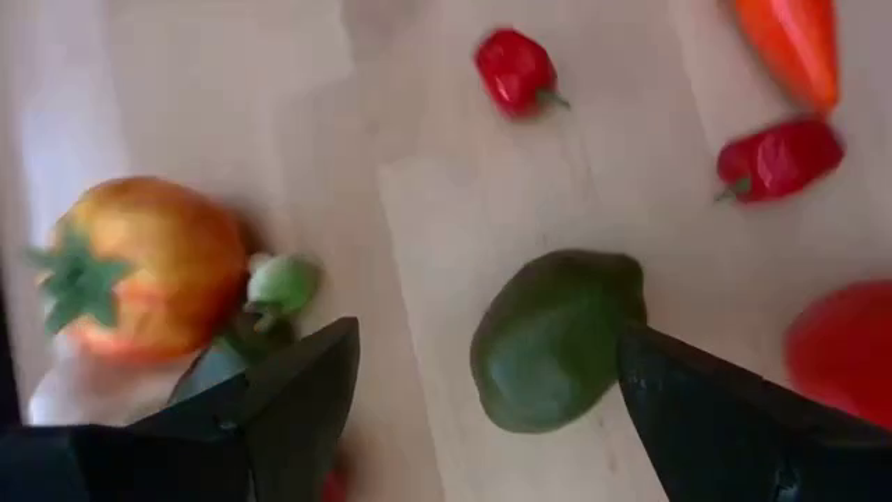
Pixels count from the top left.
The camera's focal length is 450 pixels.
Question: To center the gripper on the dark green vegetable @ (556, 339), go left or right?
Answer: right

Question: As viewed from the wrist camera, by how much is the dark green vegetable @ (556, 339) above or below the gripper's line?
Answer: down 0.022 metres

